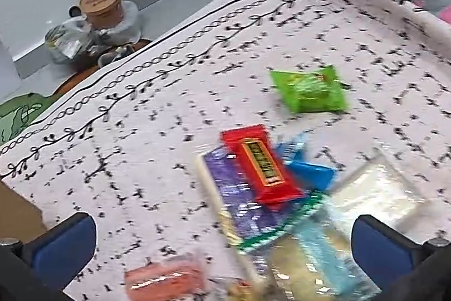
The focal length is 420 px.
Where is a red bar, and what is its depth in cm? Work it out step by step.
Location: (261, 165)
Opposite edges: (245, 174), (276, 156)
Apparent span = √((276 − 245)² + (174 − 156)²) = 36 px
True span ≈ 2.4 cm
Distance from the camera = focal length × true span / apparent span = 420 × 2.4 / 36 = 28.0 cm
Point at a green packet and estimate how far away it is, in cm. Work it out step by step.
Location: (308, 87)
Opposite edges: (307, 72), (311, 112)
Apparent span = √((311 − 307)² + (112 − 72)²) = 40 px
True span ≈ 3.3 cm
Distance from the camera = focal length × true span / apparent span = 420 × 3.3 / 40 = 34.6 cm
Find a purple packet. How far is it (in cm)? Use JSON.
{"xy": [233, 196], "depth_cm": 28.0}
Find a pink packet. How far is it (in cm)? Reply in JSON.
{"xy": [163, 282], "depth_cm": 25.7}
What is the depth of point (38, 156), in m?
0.378
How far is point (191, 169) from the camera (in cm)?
33.6
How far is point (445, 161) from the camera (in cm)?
27.9
